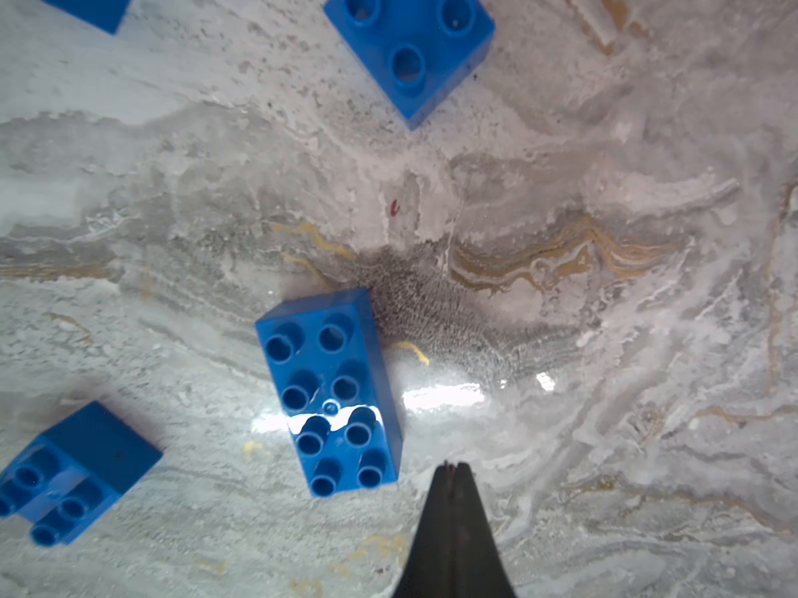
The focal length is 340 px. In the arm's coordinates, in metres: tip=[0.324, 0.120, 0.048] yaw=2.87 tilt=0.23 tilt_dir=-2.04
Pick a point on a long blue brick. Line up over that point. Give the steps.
Long blue brick: at (330, 392)
Where the gripper would land: (445, 403)
Offset right in the image ≈ -0.037 m
Offset up in the image ≈ 0.018 m
Image right, in the arm's axes = (cos(yaw), sin(yaw)) = (cos(2.87), sin(2.87)) = (-0.963, 0.268)
Image up, in the arm's axes = (-sin(yaw), cos(yaw)) = (-0.268, -0.963)
Move = offset right * image right + offset up * image up = -0.037 * (-0.963, 0.268) + 0.018 * (-0.268, -0.963) = (0.031, -0.027) m
New position = tip + move = (0.324, 0.120) + (0.031, -0.027) = (0.355, 0.093) m
Distance to move = sqrt(0.031^2 + (-0.027)^2) = 0.041 m
Lined up before moving (within 0.02 m)? 0.041 >= 0.02, so no
